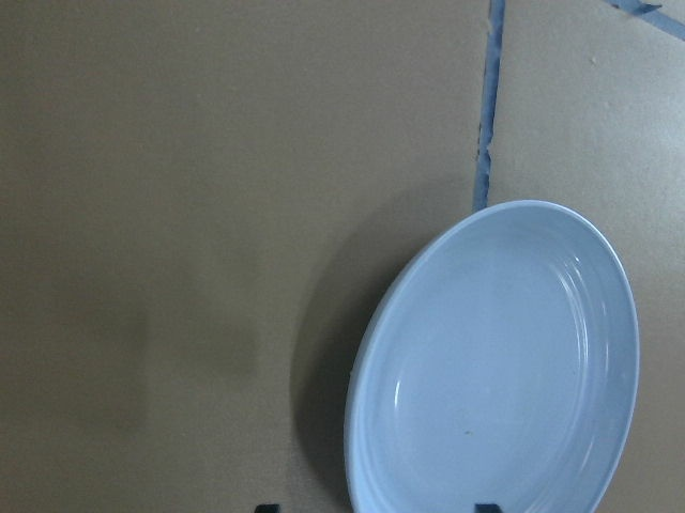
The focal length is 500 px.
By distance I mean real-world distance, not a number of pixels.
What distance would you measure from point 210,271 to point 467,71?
0.159m

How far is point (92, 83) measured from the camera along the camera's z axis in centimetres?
16.7

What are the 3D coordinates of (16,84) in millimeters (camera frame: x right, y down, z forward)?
(-103, -55, 156)

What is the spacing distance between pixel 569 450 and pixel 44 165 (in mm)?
305

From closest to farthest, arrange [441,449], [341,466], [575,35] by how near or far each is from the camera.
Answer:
[341,466] → [441,449] → [575,35]

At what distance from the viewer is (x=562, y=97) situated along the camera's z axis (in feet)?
0.924

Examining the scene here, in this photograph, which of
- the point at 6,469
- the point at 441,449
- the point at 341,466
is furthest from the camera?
the point at 441,449

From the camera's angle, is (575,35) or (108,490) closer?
(108,490)

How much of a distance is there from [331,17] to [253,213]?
0.291 feet

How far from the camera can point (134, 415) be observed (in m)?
0.183

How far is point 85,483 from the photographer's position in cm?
17.6

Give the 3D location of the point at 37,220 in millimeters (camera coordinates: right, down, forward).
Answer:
(-100, -13, 163)

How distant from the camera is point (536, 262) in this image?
27.3 centimetres

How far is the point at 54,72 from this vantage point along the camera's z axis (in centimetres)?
16.1

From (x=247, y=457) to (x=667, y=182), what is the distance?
0.327 meters

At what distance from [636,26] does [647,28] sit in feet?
0.039

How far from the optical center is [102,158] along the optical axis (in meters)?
0.170

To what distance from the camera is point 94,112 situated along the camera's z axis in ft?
0.551

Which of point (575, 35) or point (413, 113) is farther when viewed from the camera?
point (575, 35)

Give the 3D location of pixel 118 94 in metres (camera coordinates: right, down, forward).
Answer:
(-0.077, -0.057, 0.171)

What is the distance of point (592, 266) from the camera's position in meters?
0.279

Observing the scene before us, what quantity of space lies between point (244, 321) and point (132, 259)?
4.9 centimetres

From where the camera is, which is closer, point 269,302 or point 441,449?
point 269,302
